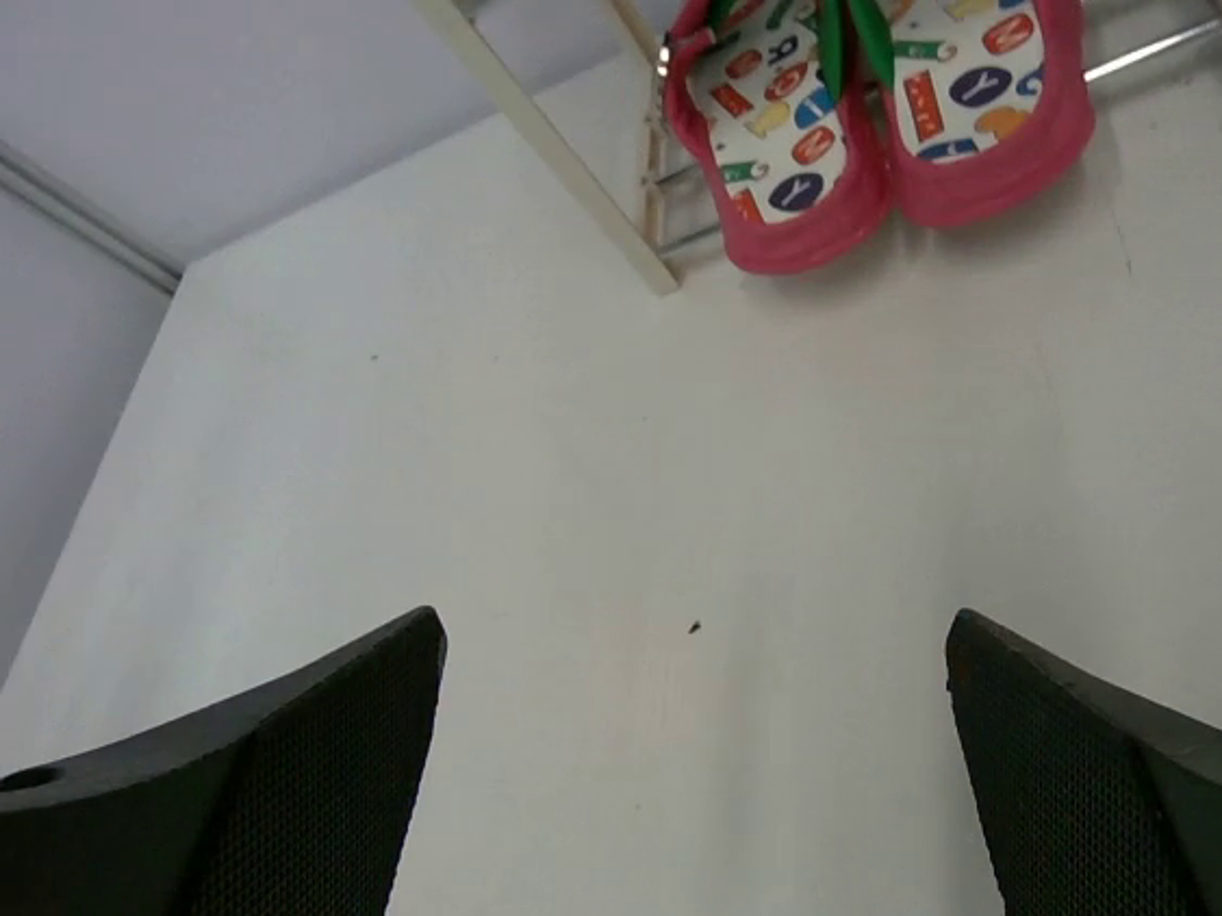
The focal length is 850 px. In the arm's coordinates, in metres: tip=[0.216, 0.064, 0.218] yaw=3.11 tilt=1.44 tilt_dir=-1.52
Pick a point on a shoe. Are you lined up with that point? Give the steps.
Shoe: pixel (765, 92)
Going straight down, the gripper lands at: (974, 820)
Offset right in the picture ≈ -0.032 m
Offset up in the picture ≈ 0.358 m
Picture right, in the arm's axes = (cos(yaw), sin(yaw)) = (cos(3.11), sin(3.11)) = (-1.000, 0.032)
Picture up, in the arm's axes = (-sin(yaw), cos(yaw)) = (-0.032, -1.000)
Move = offset right × picture right + offset up × picture up = -0.032 × (-1.000, 0.032) + 0.358 × (-0.032, -1.000) = (0.021, -0.359) m
Target = tip + move = (0.216, 0.064) + (0.021, -0.359) = (0.237, -0.295) m
Length of the move = √(0.021² + (-0.359)²) = 0.360 m
Lined up (within 0.02 m)? 0.360 ≥ 0.02, so no
